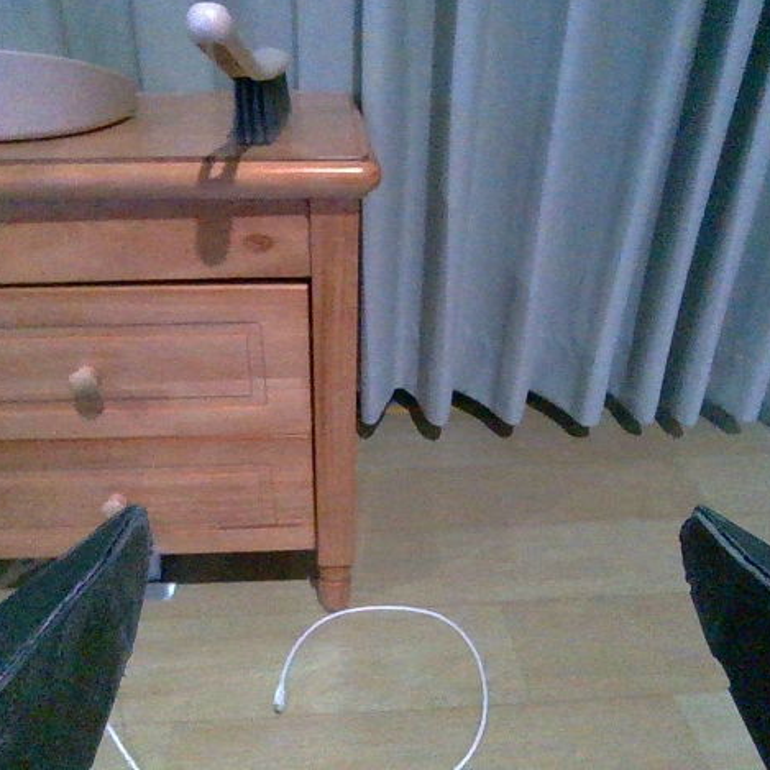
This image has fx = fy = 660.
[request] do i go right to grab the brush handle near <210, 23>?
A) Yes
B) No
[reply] B) No
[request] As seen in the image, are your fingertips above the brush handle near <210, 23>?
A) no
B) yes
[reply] A) no
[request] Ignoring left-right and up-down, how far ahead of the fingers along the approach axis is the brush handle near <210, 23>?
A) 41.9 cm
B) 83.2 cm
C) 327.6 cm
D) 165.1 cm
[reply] A) 41.9 cm
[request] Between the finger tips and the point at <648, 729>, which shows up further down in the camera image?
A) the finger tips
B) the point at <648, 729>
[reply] B) the point at <648, 729>
